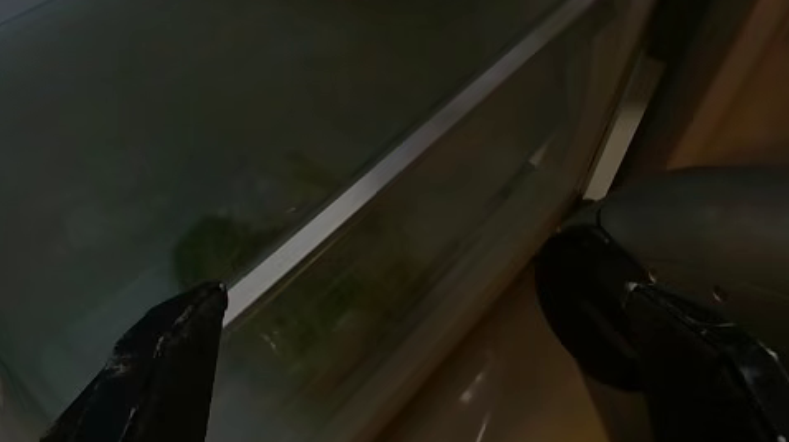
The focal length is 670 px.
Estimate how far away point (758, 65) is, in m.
0.465
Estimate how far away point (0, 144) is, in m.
0.394
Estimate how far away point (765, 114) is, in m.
0.488
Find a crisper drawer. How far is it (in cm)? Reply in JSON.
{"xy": [22, 152], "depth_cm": 39.2}
